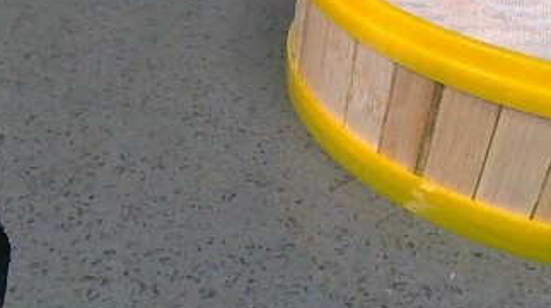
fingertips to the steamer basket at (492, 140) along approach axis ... 9 cm.
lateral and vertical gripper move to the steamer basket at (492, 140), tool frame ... Right by 7 cm and down by 4 cm.
